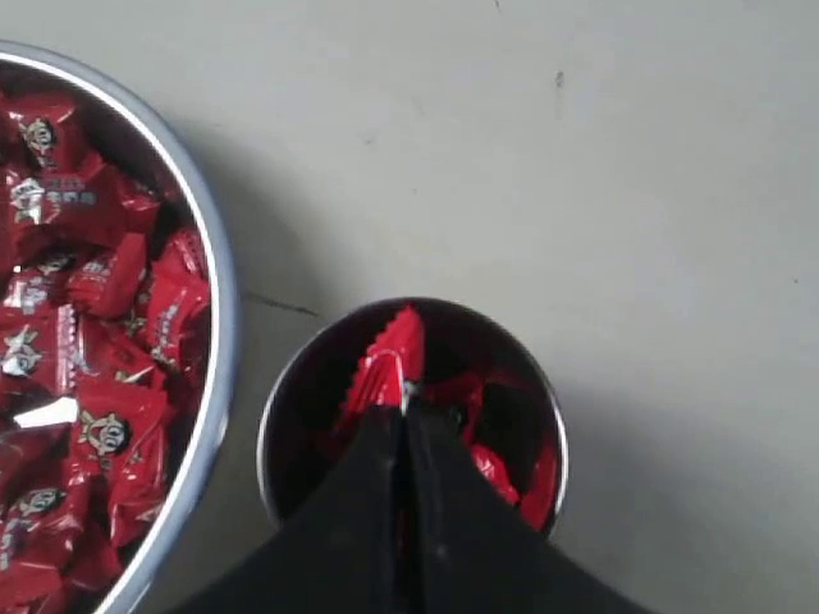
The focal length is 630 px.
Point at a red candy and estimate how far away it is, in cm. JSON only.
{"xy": [104, 287], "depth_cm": 20.2}
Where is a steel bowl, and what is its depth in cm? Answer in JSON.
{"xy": [126, 131], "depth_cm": 21.6}
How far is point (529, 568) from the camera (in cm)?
6.7
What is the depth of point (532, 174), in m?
0.243
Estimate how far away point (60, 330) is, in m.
0.202
